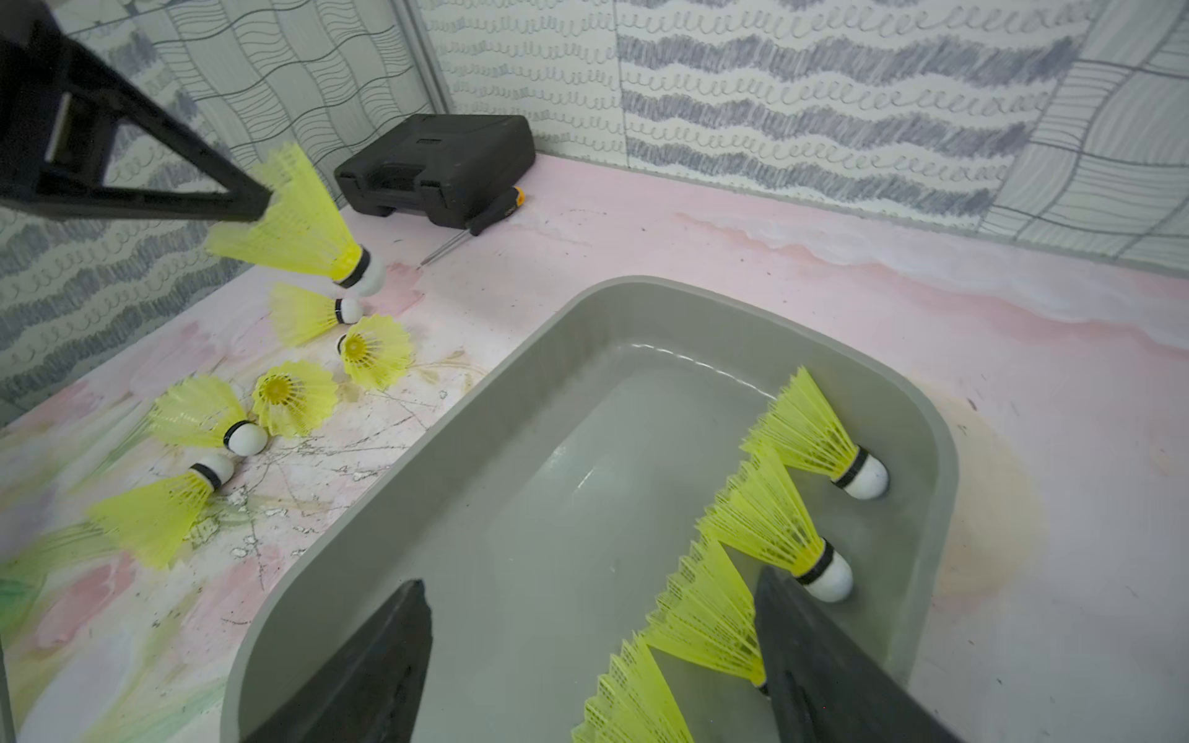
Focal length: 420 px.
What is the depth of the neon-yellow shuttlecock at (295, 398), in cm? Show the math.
Actual size ≈ 6.4 cm
Endpoints: (295, 361), (295, 435)
Size in pixels = 435 - 361 = 74 px
Depth = focal length × actual size / size in pixels = 420 × 6.4 / 74 = 36.3 cm
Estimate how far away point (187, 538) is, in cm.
32.5
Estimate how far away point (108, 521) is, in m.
0.289
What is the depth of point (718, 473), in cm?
28.4
